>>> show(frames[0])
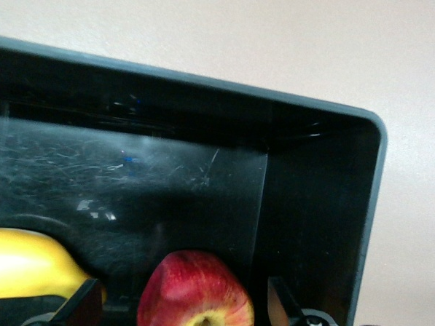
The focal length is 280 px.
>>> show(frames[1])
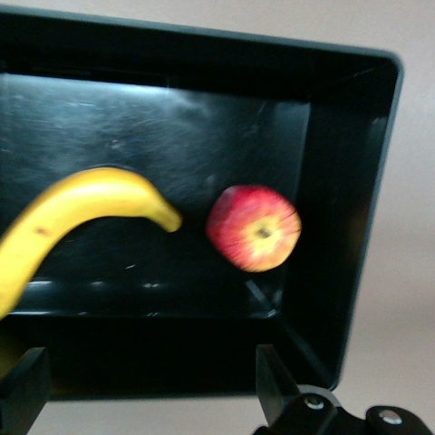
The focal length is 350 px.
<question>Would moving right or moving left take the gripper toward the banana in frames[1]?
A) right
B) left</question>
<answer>B</answer>
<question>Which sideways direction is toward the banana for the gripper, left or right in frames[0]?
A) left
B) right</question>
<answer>A</answer>
